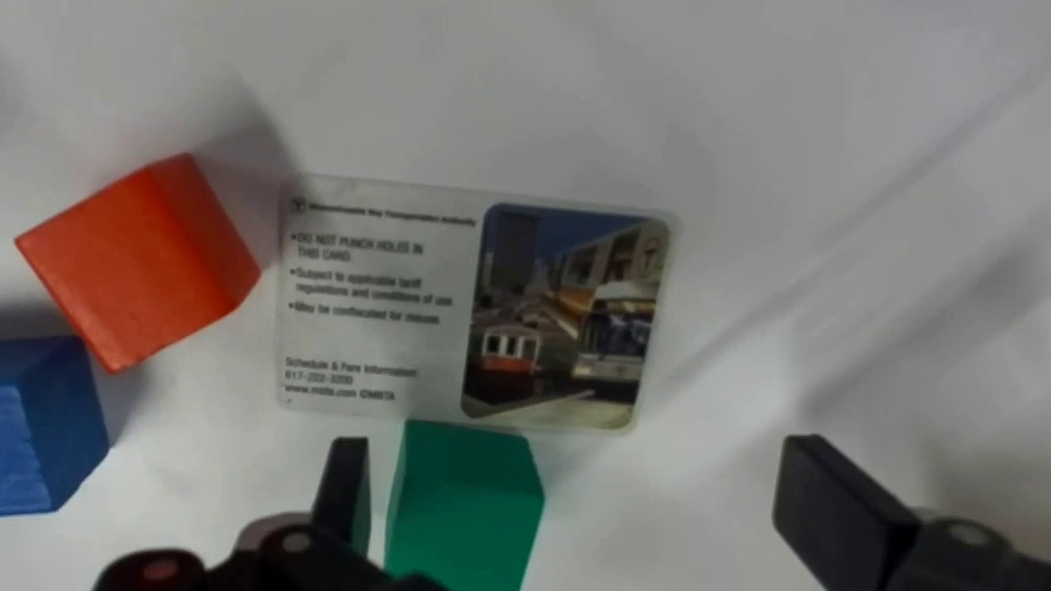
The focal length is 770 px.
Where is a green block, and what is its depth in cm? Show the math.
Pixel: (466, 497)
Edges: (390, 500), (537, 526)
Size in pixels = √((537 - 390)² + (526 - 500)²) = 149 px
True size ≈ 3.1 cm
Distance from the camera = focal length × true size / size in pixels = 770 × 3.1 / 149 = 16.0 cm
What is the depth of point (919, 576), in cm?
9.7
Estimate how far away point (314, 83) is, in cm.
15.2
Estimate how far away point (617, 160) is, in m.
0.159
